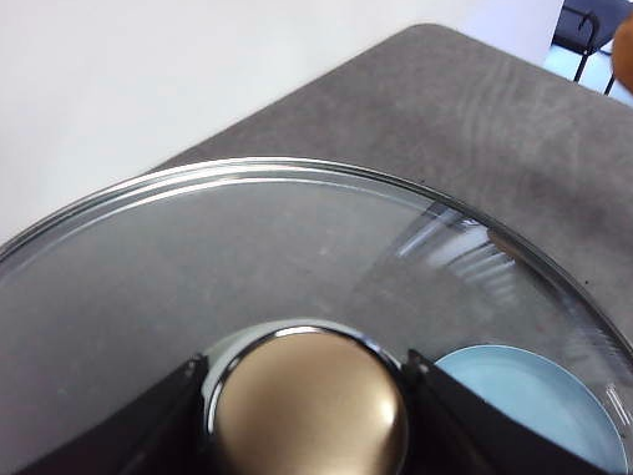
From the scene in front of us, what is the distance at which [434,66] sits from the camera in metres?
1.010

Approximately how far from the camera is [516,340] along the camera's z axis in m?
0.577

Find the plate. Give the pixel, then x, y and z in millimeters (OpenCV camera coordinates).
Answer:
[522, 399], at (187, 147, 513)

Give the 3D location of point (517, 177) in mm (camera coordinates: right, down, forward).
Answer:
(283, -84, 806)

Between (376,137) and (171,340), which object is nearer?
(171,340)

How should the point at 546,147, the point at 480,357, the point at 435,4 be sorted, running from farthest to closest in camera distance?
1. the point at 435,4
2. the point at 546,147
3. the point at 480,357

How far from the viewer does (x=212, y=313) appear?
0.579m

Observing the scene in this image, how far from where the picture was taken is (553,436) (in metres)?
0.494

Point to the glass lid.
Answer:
[146,281]

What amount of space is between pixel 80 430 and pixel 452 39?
2.995ft

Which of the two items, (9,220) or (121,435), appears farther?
(9,220)

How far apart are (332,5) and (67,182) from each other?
49.4 centimetres

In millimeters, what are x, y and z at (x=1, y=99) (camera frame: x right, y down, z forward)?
(-340, -149, 613)

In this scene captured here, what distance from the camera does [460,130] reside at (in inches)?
34.67

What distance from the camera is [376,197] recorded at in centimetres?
23.6

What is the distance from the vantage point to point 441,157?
83.6cm

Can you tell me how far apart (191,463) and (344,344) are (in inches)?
1.49

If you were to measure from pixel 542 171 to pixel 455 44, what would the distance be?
0.365m

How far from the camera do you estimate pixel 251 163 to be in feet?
0.748
